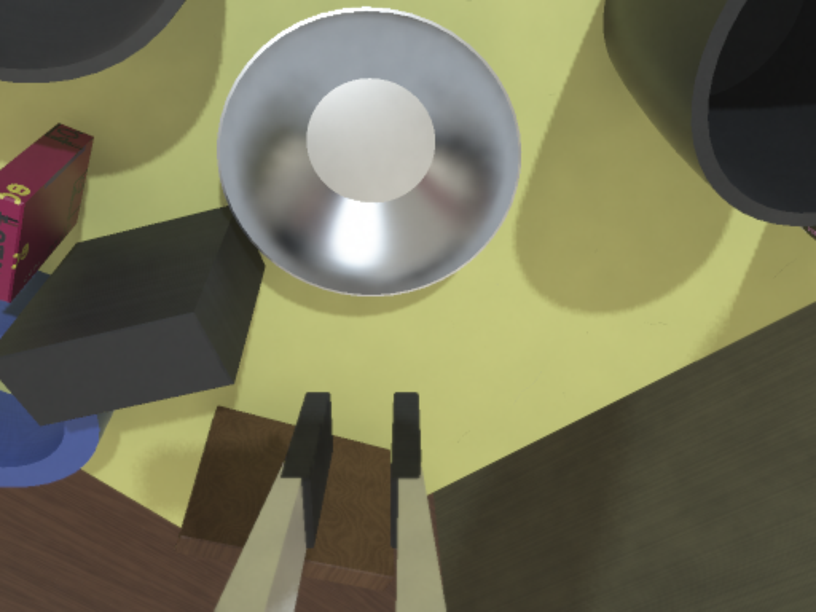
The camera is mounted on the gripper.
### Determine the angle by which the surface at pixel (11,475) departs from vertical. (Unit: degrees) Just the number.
89

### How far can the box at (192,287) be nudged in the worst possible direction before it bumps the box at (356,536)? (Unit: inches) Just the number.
3.2

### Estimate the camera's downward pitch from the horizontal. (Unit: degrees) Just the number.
54

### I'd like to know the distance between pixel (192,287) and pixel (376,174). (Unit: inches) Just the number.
3.8

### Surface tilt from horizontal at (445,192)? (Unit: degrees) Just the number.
38

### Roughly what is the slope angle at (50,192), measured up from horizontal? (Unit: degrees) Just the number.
90

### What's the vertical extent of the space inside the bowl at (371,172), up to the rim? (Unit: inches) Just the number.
1.2

